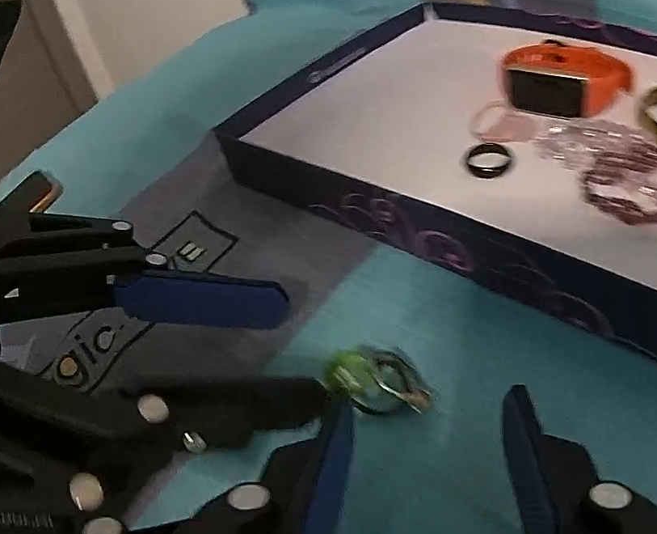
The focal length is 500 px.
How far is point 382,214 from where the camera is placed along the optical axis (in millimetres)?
179

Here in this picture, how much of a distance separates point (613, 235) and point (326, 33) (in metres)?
0.327

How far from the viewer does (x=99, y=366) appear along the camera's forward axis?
0.647 feet

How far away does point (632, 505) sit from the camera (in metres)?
0.063

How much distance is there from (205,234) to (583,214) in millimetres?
170

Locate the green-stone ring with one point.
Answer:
(373, 370)

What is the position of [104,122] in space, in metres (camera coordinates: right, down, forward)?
(-0.209, -0.130, 0.408)

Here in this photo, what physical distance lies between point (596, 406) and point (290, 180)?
0.497 feet

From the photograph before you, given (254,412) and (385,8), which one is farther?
(385,8)

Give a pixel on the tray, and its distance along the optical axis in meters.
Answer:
(583, 280), 0.124 meters

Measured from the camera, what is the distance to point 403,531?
0.118 metres

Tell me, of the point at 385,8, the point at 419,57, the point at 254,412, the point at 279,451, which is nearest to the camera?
the point at 279,451

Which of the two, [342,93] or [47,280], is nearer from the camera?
[47,280]

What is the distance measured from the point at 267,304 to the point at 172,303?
1.30 inches

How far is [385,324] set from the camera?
0.168 meters

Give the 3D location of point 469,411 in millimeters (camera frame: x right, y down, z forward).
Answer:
(40, 42, 136)

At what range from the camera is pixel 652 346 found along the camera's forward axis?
0.394 ft

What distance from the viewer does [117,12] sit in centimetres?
96.2

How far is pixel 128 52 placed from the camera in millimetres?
1050
